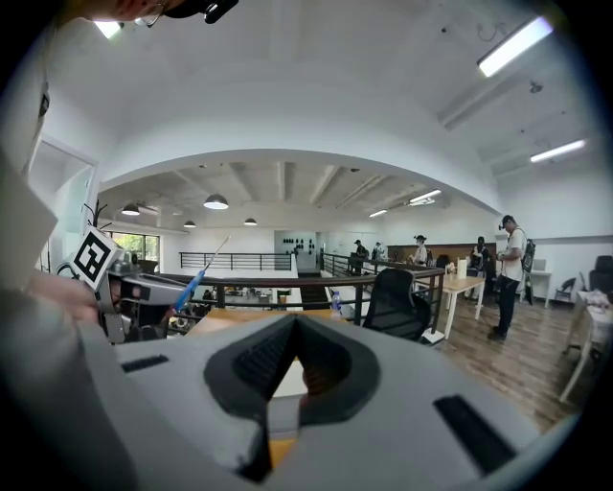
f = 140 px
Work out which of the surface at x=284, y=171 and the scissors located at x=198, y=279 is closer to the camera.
the scissors located at x=198, y=279

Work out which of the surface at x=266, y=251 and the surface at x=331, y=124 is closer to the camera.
the surface at x=331, y=124

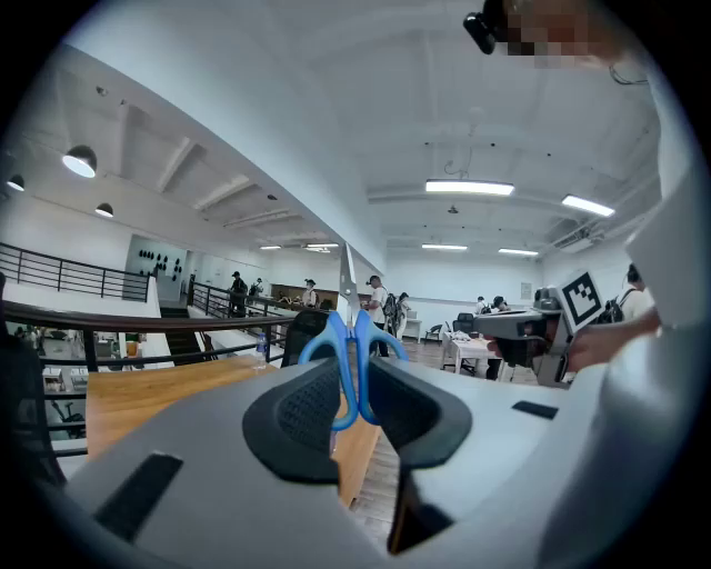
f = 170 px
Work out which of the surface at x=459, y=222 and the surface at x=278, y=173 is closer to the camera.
the surface at x=278, y=173

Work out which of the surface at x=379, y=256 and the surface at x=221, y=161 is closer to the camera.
the surface at x=221, y=161

